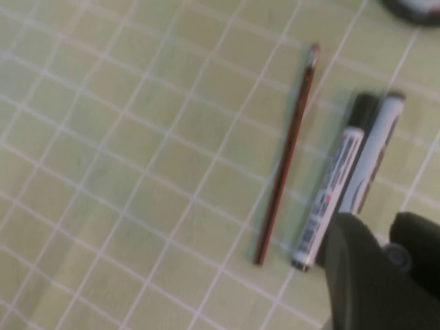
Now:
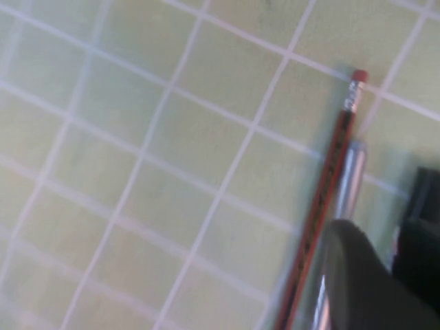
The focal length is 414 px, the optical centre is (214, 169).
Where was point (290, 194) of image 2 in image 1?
[280, 116]
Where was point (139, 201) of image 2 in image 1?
[185, 123]
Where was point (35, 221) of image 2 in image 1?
[116, 136]
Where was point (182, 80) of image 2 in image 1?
[217, 51]
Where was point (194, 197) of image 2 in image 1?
[220, 119]
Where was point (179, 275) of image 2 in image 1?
[208, 168]
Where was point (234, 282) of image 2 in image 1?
[243, 171]
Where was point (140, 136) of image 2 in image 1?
[189, 83]
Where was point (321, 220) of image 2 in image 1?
[298, 129]
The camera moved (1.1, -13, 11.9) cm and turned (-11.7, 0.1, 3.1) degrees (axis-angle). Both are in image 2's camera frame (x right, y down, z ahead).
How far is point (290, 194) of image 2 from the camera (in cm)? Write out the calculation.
Match in image 1: (280, 116)
Lens distortion: small
Corrected for the turn = (280, 116) rotated by (11.7, -0.1, -3.1) degrees = (277, 23)
Disparity in y = 23 - 194 = -171 px
Pixels from centre = 23 - 169 = -146 px
Depth = (focal length * move down - pixels from centre * move ahead) / disparity = (414 * (-13) - (-146) * 11.9) / (-171) = (-5382 - (-1737.4)) / (-171) = -3644.6 / (-171) = 21.3 cm
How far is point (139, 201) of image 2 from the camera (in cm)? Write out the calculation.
Match in image 1: (185, 123)
Lens distortion: small
Corrected for the turn = (185, 123) rotated by (11.7, -0.1, -3.1) degrees = (178, 36)
Disparity in y = 36 - 201 = -165 px
Pixels from centre = 36 - 169 = -133 px
Depth = (focal length * move down - pixels from centre * move ahead) / disparity = (414 * (-13) - (-133) * 11.9) / (-165) = (-5382 - (-1582.7)) / (-165) = -3799.3 / (-165) = 23.0 cm
